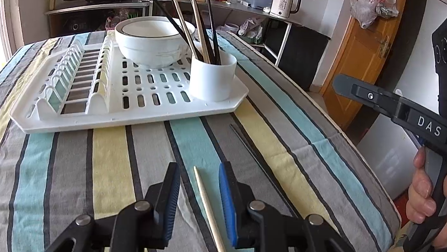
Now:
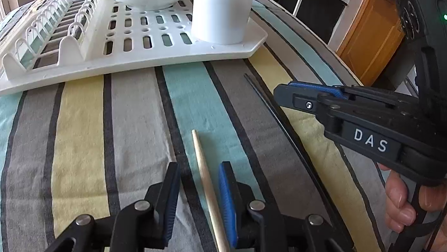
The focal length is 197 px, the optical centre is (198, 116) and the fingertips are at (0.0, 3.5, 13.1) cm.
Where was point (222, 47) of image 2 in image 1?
[213, 104]
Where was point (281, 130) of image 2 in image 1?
[257, 165]
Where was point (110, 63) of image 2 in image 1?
[130, 117]
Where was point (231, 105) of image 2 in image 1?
[220, 148]
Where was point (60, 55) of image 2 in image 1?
[88, 107]
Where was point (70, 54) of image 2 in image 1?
[97, 107]
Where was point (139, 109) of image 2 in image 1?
[155, 152]
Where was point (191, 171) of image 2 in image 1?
[194, 193]
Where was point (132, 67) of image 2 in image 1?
[147, 121]
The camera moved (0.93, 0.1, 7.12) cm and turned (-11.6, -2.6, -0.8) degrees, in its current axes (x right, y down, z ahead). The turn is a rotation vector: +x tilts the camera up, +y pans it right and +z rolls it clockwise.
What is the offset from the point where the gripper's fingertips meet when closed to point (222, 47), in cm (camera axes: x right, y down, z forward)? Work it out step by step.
In image 1: (213, 104)
Lens distortion: too large to triangulate
Depth by eye ≈ 20.9 cm
Right of the camera ≈ 2.7 cm
Down from the camera ≈ -7.7 cm
Offset = (right, down, depth) - fingertips = (2.7, -7.7, 20.9) - (0.0, 3.5, 13.1) = (2.7, -11.2, 7.8) cm
Would closing now pinch that exact spot? no
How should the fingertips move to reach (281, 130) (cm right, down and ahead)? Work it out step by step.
In image 1: (257, 165)
Lens distortion: too large to triangulate
Depth by eye ≈ 16.4 cm
Right of the camera ≈ 7.5 cm
Down from the camera ≈ 1.2 cm
Offset = (right, down, depth) - fingertips = (7.5, 1.2, 16.4) - (0.0, 3.5, 13.1) = (7.5, -2.3, 3.3) cm
Would closing now pinch that exact spot? no
